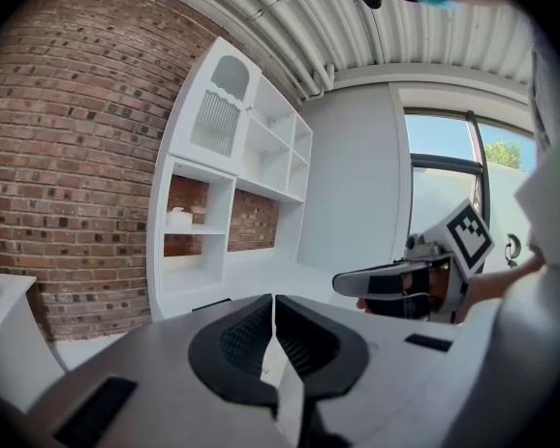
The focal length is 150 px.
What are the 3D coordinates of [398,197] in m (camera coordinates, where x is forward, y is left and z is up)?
(1.069, -1.028, 0.223)

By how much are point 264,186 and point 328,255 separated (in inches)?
37.75

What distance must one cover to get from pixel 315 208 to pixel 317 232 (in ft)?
0.81

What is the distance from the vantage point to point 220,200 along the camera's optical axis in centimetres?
65.5

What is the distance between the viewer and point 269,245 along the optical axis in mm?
1434

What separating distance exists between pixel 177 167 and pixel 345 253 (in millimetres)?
1390

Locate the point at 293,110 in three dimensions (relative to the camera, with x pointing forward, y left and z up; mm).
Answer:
(917, -104, 836)

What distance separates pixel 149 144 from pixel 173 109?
8.44 inches

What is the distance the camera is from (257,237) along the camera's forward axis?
1.26m

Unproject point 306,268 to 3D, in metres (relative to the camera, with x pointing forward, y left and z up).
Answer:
(1.109, -0.209, -0.348)

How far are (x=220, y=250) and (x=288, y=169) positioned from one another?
2.177ft

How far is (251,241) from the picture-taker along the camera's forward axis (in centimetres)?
121.2

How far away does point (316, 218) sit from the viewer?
1458mm

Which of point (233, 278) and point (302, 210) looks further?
point (302, 210)

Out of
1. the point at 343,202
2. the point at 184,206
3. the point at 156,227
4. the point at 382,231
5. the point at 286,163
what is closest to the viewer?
the point at 156,227

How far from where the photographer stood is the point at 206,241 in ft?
2.34

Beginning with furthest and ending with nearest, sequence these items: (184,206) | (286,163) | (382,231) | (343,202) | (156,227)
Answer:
(343,202) → (382,231) → (286,163) → (184,206) → (156,227)

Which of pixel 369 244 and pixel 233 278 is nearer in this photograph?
pixel 233 278

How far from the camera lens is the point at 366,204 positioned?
1.21 metres

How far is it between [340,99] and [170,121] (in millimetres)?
1798

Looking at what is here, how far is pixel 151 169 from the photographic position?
1.786ft

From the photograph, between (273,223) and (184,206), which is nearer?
(184,206)

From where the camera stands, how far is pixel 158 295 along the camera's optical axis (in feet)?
1.30
